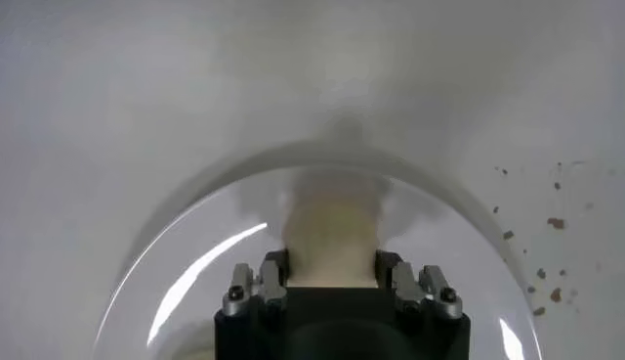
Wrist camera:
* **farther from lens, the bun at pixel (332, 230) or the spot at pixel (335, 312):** the bun at pixel (332, 230)
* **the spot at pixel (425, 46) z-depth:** 0.260 m
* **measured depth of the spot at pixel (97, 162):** 0.246 m
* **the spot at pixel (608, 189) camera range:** 0.259 m
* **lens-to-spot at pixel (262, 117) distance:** 0.250 m
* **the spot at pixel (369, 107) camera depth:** 0.255 m
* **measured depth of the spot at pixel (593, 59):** 0.268 m
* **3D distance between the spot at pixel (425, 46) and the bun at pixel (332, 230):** 0.166 m
